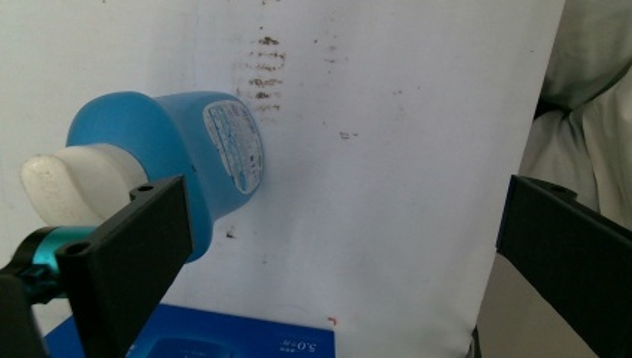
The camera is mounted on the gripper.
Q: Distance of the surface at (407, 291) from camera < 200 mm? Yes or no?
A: no
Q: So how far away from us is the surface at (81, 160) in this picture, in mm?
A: 100 mm
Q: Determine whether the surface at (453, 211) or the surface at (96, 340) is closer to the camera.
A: the surface at (96, 340)
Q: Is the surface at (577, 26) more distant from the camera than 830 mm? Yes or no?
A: no
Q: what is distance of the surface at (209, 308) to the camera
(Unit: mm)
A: 329 mm
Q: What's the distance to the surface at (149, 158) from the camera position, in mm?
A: 125 mm
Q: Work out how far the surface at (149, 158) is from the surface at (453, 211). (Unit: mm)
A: 265 mm
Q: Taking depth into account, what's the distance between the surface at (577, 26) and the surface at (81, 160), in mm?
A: 490 mm
